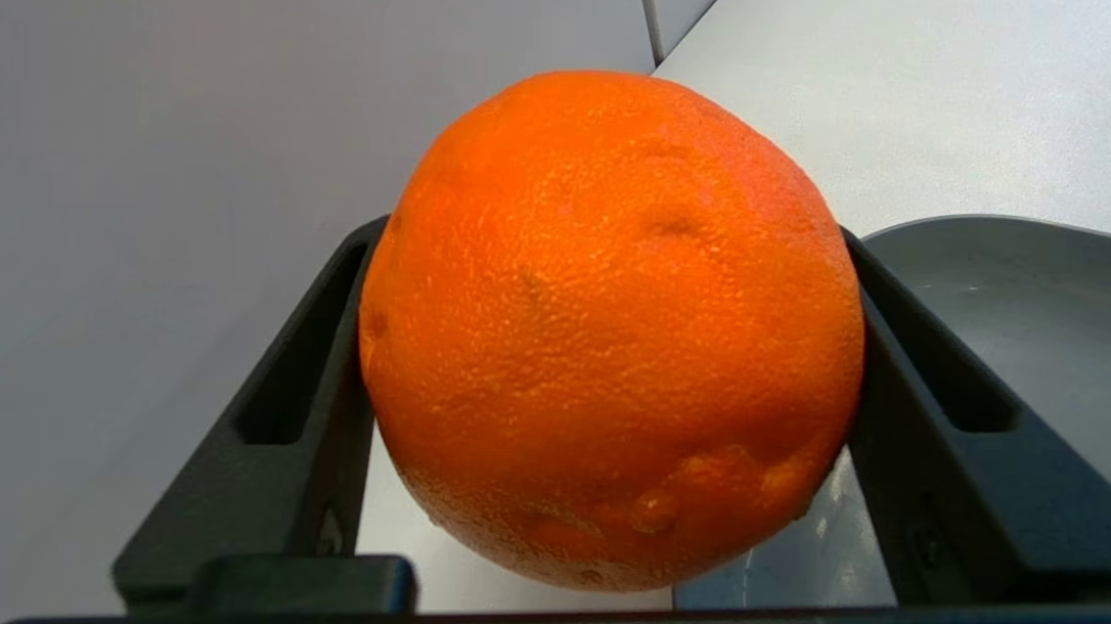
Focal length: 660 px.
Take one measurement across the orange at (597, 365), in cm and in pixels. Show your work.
Real size: about 6.3 cm
Opposite edges: (496, 560), (729, 113)
Apparent size = sqrt((729 - 496)^2 + (560 - 113)^2) = 504 px
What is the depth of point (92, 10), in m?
0.119
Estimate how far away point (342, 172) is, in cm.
17.4
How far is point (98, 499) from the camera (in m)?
0.158
